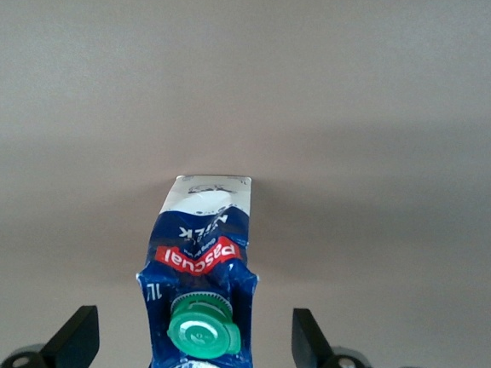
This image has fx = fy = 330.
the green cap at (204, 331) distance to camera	15.0 cm
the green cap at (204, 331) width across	3.1 cm
